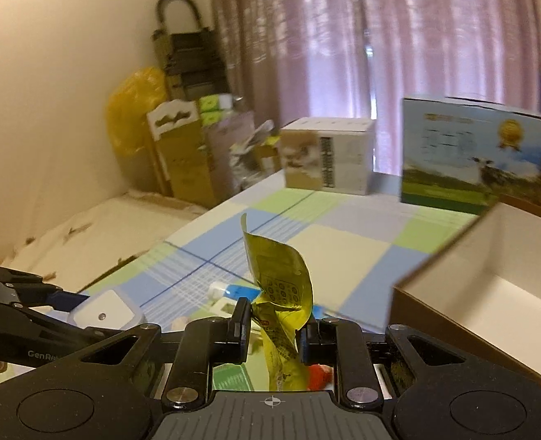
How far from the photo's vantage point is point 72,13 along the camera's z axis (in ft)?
3.641

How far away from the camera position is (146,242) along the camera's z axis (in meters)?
1.117

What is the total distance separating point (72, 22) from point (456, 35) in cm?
188.7

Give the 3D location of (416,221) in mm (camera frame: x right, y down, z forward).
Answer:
(245, 0, 476)

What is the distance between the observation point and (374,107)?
139.7 cm

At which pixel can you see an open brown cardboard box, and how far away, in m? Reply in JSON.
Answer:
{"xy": [519, 293], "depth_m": 0.284}

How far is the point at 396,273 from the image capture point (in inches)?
14.56

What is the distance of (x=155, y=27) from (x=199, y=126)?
786mm

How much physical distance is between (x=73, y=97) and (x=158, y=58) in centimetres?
56.8

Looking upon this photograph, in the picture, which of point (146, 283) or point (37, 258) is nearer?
point (146, 283)

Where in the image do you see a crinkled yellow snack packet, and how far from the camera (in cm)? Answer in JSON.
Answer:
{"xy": [281, 293], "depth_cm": 12.2}

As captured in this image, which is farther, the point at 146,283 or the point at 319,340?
the point at 146,283

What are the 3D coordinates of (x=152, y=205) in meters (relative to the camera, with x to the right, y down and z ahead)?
(-0.586, -0.074, 1.450)

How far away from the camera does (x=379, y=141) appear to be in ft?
4.779

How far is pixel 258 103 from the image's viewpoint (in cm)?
180.8

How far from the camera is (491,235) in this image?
297mm

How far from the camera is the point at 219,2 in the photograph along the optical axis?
64.90 inches

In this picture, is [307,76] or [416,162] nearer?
[416,162]

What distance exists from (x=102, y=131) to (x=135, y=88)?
0.315 metres
